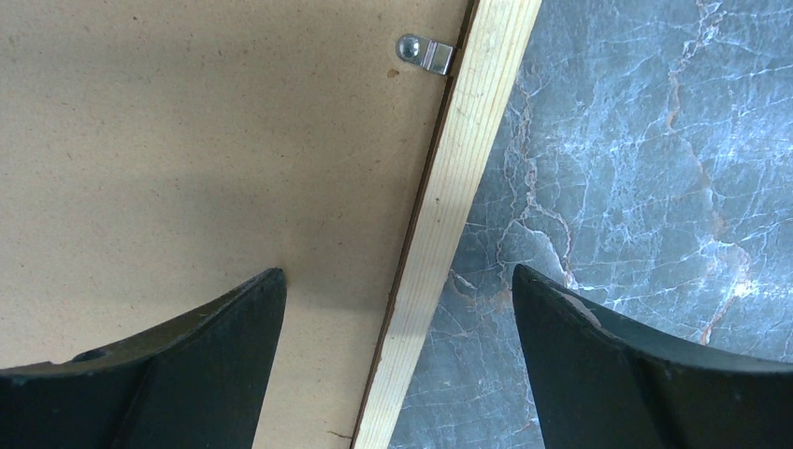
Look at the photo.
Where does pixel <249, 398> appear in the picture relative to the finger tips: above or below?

below

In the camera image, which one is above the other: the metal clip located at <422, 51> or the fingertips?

the metal clip located at <422, 51>

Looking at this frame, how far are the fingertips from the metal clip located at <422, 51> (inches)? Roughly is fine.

3

